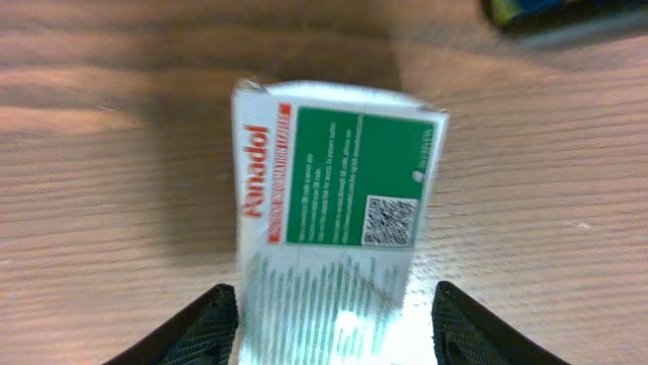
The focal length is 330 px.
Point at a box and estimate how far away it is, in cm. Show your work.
Position in the image: (338, 142)
Opposite edges: (238, 222), (423, 222)
Apparent size = 423 − 238 = 185 px
Real size ≈ 4.6 cm
Distance from the camera = focal length × real size ÷ apparent size = 330 × 4.6 ÷ 185 = 8.2 cm
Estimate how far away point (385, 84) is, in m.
0.109
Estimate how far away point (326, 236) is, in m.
0.081
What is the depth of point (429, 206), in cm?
12.0
